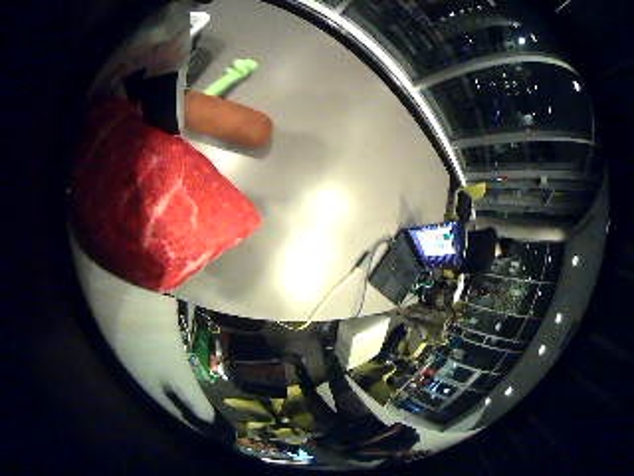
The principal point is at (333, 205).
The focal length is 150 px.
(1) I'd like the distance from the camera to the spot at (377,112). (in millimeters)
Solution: about 505 millimeters
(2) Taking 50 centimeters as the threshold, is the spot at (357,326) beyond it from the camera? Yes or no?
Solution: yes
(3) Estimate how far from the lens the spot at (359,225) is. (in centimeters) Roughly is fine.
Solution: about 47 centimeters
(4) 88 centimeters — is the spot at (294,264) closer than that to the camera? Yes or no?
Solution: yes
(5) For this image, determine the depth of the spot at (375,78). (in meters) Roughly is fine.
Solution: about 0.50 meters
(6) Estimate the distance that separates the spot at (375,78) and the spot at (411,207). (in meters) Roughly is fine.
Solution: about 0.59 meters
